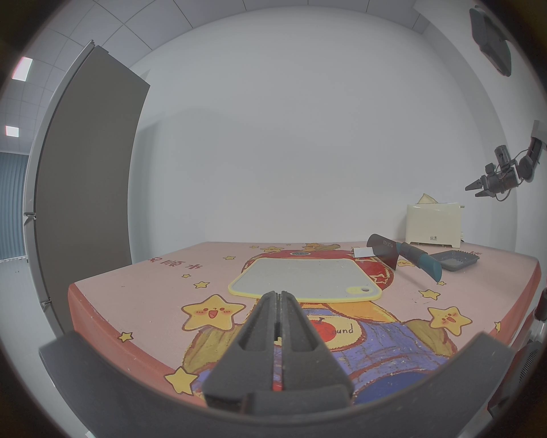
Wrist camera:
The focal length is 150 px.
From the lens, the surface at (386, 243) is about 0.308 m away.
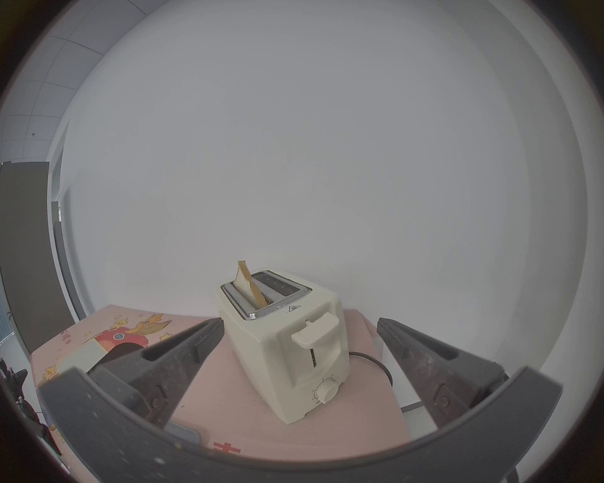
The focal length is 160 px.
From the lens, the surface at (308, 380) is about 0.143 m away.
